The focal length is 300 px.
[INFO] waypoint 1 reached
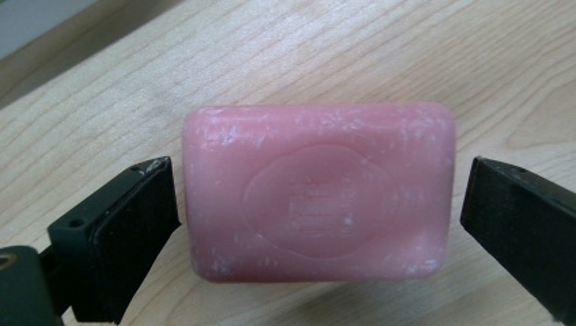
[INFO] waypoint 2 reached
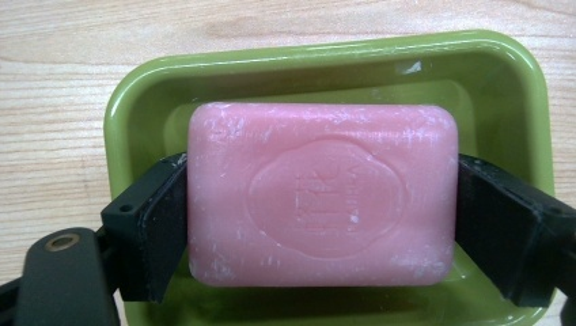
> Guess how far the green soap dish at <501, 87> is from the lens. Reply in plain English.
I'd say 9.1cm.
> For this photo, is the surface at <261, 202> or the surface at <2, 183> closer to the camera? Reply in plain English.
I'd say the surface at <261, 202>.
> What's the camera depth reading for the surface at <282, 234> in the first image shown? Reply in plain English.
7.5cm, roughly.
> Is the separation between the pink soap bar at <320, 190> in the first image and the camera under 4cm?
no
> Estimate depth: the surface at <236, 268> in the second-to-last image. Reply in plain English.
Maybe 7.6cm.
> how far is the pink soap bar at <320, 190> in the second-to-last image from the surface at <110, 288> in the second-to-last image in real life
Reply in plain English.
Just about 5.0cm.
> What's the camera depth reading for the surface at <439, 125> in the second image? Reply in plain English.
That's 7.2cm.
